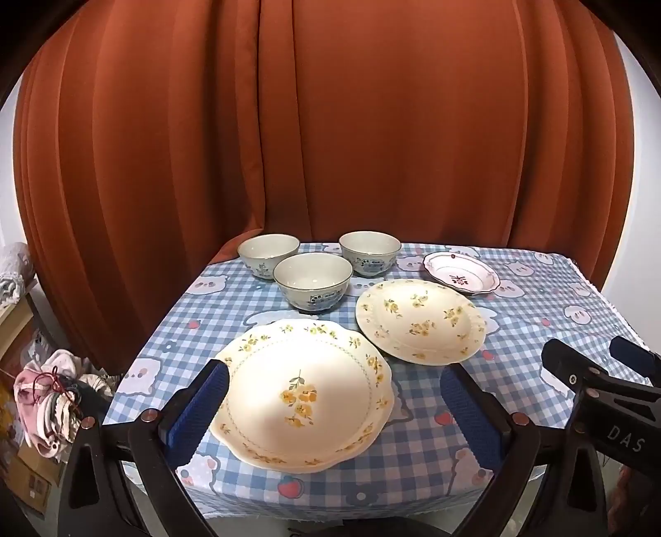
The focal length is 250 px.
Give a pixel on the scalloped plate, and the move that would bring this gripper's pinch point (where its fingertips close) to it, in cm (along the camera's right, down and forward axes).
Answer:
(304, 393), offset (-3.4, 8.8, 15.0)

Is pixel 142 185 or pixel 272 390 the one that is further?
pixel 142 185

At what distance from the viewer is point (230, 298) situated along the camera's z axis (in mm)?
454

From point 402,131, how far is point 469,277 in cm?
37.1

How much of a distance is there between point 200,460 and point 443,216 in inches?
28.34

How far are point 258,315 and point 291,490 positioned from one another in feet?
0.937

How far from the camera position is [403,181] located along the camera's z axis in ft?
1.873

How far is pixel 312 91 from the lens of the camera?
17.16 inches

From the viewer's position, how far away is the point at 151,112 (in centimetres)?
38.2

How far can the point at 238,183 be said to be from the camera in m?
0.606

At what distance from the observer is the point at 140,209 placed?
51.8 centimetres

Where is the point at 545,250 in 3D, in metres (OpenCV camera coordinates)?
(0.763, -0.139, 0.667)

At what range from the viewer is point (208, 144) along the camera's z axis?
51.1 cm

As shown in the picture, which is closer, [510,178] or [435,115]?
[435,115]

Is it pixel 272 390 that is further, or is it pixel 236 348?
pixel 236 348

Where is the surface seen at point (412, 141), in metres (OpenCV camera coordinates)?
(0.189, -0.348, 0.508)

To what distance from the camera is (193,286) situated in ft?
1.601

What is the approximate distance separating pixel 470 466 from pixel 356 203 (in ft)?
1.913
